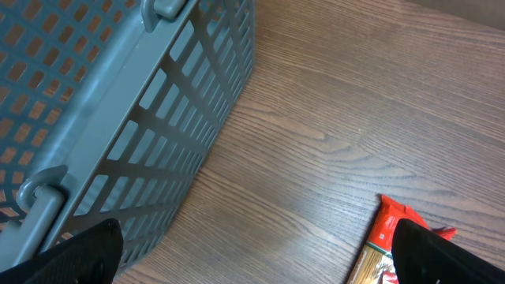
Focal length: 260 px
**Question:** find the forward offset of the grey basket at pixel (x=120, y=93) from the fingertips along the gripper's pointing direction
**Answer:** I'd say 0.043 metres.

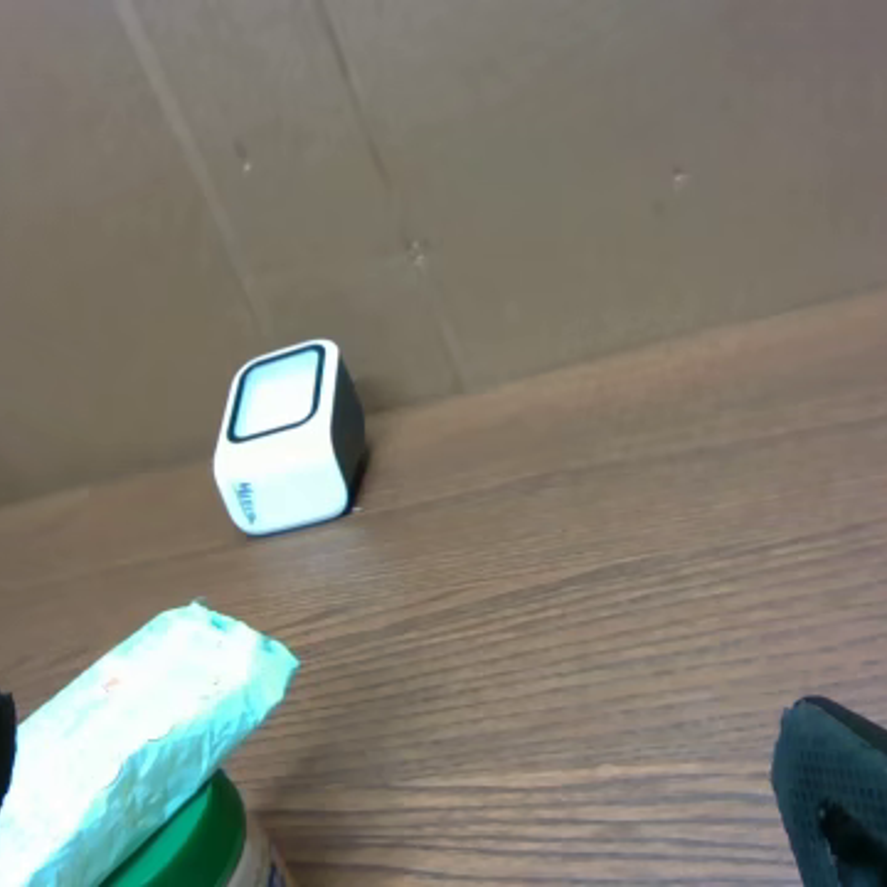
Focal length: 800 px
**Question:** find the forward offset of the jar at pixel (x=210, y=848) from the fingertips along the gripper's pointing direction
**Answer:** I'd say 0.090 metres.

